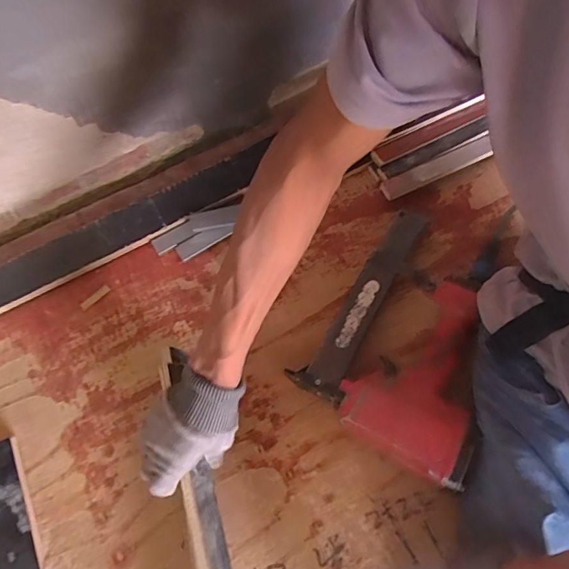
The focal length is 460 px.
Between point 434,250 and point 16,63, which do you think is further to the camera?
point 434,250

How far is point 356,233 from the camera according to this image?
72.6cm

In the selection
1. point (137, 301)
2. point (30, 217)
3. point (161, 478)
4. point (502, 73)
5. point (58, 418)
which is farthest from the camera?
point (30, 217)

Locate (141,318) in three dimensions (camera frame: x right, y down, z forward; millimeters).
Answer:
(-211, 51, 682)

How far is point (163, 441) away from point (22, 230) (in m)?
0.496

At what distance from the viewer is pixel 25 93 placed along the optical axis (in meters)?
0.615

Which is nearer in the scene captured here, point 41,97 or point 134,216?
point 41,97

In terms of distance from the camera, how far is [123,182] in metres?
0.826

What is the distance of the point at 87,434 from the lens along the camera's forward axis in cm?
60.9

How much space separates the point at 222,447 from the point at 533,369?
1.137ft

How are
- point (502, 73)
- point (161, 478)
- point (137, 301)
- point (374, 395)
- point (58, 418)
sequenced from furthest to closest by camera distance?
1. point (137, 301)
2. point (58, 418)
3. point (374, 395)
4. point (161, 478)
5. point (502, 73)

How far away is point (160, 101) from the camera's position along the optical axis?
0.743m

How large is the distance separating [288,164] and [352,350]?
0.290m

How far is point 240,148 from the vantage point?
79.9 cm

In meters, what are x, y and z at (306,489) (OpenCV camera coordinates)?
(0.027, 0.254, 0.568)

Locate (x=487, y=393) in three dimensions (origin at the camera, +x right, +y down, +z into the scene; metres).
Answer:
(0.226, 0.121, 0.508)

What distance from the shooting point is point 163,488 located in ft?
1.594

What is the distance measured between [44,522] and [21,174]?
492 millimetres

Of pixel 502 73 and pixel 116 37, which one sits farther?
pixel 116 37

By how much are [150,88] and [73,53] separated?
0.141 metres

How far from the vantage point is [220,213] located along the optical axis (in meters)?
0.735

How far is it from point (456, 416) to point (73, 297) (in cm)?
55.8

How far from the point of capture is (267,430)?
600 millimetres
